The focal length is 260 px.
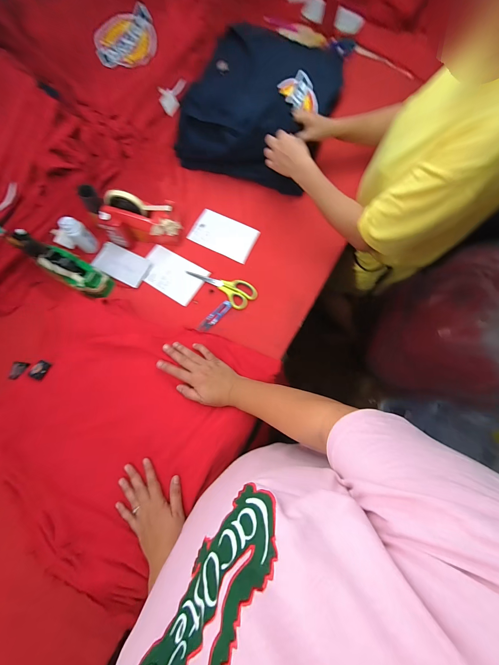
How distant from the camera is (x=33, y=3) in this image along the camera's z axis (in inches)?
26.76

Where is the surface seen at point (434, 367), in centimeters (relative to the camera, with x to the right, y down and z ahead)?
(74.7, 14.0, 104.1)

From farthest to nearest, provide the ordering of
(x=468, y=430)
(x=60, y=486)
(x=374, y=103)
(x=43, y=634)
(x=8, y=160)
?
1. (x=468, y=430)
2. (x=374, y=103)
3. (x=43, y=634)
4. (x=8, y=160)
5. (x=60, y=486)

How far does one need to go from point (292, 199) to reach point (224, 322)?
40.0 centimetres

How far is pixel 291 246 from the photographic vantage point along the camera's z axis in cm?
67.6

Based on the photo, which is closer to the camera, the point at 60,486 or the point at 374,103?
the point at 60,486

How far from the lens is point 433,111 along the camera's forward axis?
0.48 m

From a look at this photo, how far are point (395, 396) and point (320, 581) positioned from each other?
1.31 meters

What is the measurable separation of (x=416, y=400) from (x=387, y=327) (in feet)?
1.18

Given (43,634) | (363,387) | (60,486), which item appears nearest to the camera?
(60,486)

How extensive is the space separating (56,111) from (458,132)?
81.3 centimetres

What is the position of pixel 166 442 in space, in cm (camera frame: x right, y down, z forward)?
(-17.1, 22.7, 53.4)

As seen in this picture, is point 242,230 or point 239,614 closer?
point 239,614

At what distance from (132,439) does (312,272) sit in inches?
22.09

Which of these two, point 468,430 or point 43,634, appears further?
point 468,430

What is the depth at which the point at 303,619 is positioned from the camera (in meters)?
0.15

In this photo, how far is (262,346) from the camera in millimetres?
623

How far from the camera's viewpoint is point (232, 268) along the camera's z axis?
678 mm

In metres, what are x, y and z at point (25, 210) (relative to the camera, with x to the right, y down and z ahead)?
(-0.543, -0.295, 0.627)

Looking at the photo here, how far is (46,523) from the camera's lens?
1.569 ft

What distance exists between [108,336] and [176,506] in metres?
0.38

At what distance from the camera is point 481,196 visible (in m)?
0.41

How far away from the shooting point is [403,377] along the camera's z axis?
3.894ft
